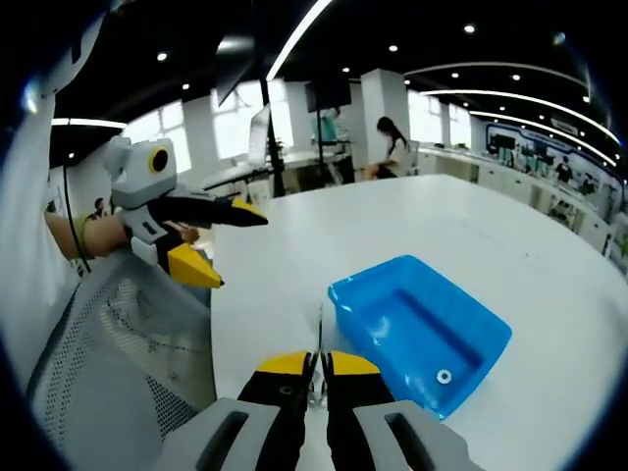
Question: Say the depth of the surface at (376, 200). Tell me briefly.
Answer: The surface at (376, 200) appears at a camera distance of 600 mm.

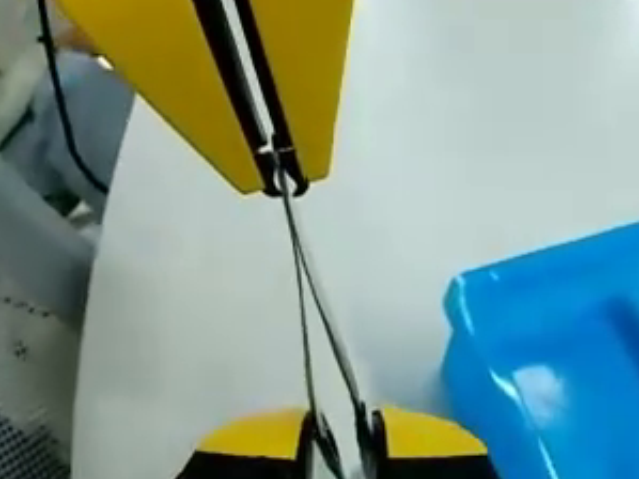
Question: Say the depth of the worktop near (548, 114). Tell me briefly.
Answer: The worktop near (548, 114) appears at a camera distance of 308 mm.

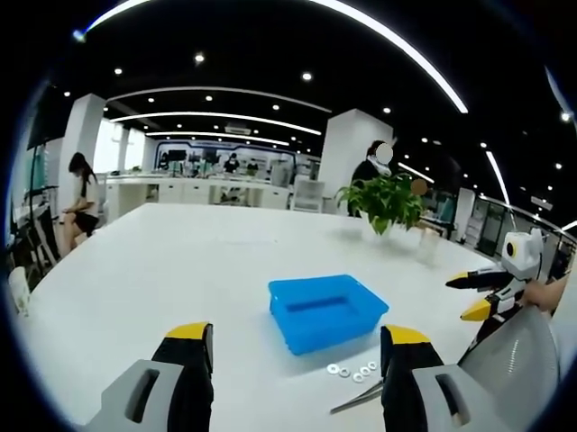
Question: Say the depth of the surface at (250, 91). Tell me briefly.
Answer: The surface at (250, 91) appears at a camera distance of 2852 mm.

